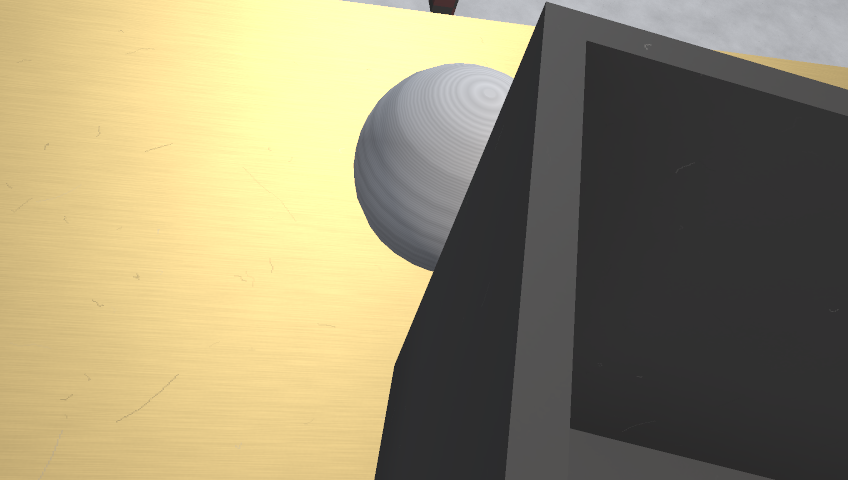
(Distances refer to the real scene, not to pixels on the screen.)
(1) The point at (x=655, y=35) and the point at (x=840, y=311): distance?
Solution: 80 mm
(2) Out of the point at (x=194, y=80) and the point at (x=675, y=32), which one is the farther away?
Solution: The point at (x=675, y=32)
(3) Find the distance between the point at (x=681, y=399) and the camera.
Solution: 264 mm
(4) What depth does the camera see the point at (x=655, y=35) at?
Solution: 195 mm
